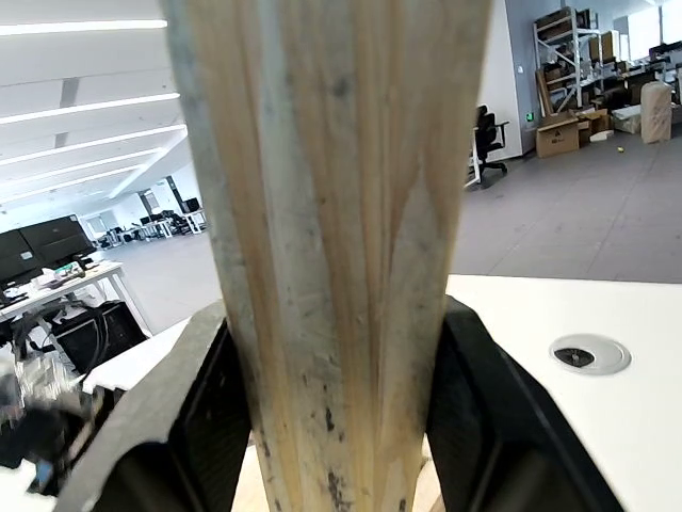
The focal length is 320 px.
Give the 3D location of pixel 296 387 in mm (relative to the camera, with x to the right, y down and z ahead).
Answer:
(-8, 22, 65)

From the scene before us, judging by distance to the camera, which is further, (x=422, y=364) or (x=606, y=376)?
(x=606, y=376)

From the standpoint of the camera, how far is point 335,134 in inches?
1.99

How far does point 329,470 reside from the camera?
0.073 meters

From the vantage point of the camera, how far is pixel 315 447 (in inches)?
2.78

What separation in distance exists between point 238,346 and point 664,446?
28.1cm

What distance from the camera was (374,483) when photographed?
75mm

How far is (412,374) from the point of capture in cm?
6.5

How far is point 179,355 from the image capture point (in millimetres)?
62

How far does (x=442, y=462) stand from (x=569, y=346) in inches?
12.15

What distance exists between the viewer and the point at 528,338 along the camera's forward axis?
0.329 metres

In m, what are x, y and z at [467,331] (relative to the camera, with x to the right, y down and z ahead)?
(0.026, 0.011, 0.065)

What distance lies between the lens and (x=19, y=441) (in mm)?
198

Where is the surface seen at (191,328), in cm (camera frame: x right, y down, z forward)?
(-3.1, 1.1, 6.8)

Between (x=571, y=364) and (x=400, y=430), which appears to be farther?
(x=571, y=364)

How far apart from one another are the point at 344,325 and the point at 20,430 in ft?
0.850

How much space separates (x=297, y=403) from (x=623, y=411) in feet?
0.915

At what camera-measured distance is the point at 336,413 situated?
0.217 ft

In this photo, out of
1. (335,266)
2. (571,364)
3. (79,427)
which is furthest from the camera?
(571,364)

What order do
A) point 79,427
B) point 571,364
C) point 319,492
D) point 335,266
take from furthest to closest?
point 571,364
point 79,427
point 319,492
point 335,266

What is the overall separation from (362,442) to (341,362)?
21 mm

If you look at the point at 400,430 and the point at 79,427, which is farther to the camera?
the point at 79,427

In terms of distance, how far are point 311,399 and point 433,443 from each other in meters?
0.028
